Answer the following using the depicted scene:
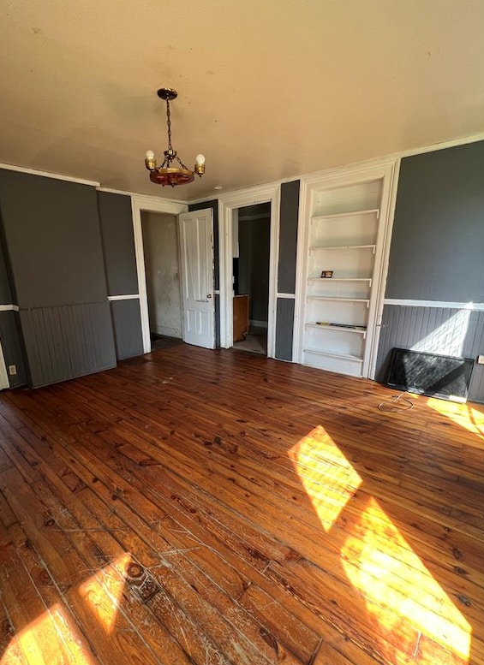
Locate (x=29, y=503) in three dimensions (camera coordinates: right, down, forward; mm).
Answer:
(-1340, 1085, 1788)

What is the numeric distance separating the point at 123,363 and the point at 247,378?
6.77 ft

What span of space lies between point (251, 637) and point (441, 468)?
1.77 m

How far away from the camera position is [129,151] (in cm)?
310

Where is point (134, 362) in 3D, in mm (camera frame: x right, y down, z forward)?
(-1725, 496, 4700)

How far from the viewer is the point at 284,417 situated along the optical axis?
2916 mm

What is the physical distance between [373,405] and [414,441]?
695mm

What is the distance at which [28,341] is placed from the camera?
3.59 m

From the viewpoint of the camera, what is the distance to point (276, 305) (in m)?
4.70

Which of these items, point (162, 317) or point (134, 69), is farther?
point (162, 317)

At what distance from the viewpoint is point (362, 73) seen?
2006 millimetres

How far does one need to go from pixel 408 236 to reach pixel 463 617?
10.9 ft

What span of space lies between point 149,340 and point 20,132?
3238 millimetres

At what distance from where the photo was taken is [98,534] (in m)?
1.58

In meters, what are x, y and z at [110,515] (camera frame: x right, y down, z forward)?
(-0.78, 1.10, 1.71)

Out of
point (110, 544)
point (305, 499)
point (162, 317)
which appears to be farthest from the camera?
point (162, 317)

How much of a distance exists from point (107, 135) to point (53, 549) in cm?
316

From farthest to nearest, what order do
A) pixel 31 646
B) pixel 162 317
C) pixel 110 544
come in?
1. pixel 162 317
2. pixel 110 544
3. pixel 31 646

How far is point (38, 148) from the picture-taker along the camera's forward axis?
9.68ft

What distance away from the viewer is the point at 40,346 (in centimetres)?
369

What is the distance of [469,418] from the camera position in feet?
9.54

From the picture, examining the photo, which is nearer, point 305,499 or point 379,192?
point 305,499

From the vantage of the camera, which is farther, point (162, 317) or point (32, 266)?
point (162, 317)
